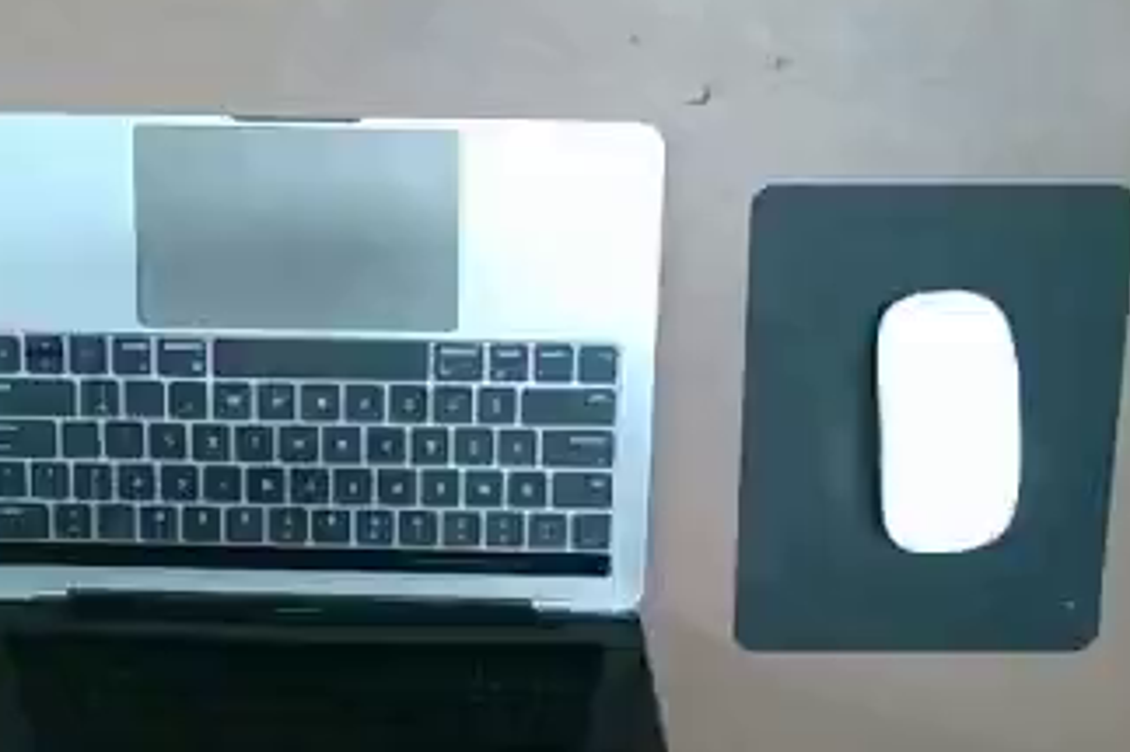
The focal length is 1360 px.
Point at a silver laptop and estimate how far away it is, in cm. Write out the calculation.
Position in the image: (271, 355)
Edges: (291, 597), (299, 121)
Apparent size = sqrt((299 - 291)**2 + (597 - 121)**2) = 476 px
True size ~ 20.7 cm
Distance = focal length * true size / apparent size = 1360 * 20.7 / 476 = 59.1 cm
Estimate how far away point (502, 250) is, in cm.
57.0
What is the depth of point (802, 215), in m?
0.570
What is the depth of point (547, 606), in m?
0.602
